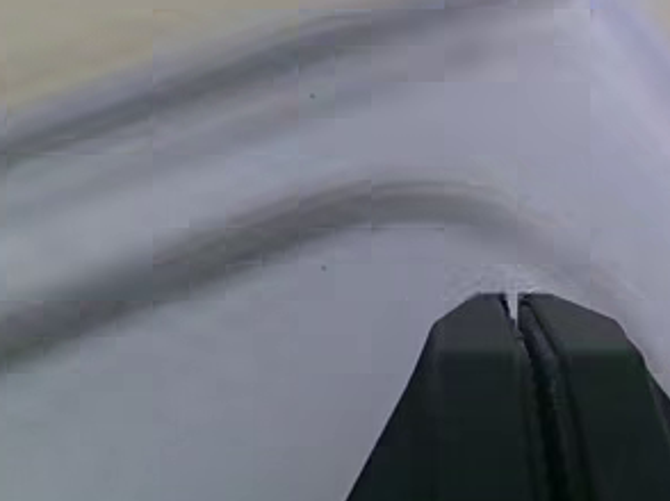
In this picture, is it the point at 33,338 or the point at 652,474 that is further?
the point at 33,338

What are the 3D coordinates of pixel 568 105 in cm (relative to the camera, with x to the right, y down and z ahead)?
(3.3, -2.1, 12.5)

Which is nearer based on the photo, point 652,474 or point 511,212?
point 652,474

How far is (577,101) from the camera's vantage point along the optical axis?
4.96 inches

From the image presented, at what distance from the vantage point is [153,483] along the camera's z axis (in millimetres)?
91

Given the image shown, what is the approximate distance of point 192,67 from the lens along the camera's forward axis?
0.120 m

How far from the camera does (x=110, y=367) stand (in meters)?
0.096

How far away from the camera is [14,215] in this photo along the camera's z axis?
10.2 cm

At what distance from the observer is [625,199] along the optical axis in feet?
0.390

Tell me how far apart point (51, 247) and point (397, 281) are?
3.9 centimetres

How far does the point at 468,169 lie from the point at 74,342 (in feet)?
0.173

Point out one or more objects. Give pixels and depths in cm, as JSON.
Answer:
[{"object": "flat white oval-recess insert", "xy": [172, 401], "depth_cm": 9.6}]

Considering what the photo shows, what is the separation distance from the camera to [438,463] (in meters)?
0.064

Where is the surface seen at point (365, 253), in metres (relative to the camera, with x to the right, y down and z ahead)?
(0.004, 0.000, 0.108)

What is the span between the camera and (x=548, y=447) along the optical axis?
0.068 metres

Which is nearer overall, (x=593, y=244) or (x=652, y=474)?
(x=652, y=474)
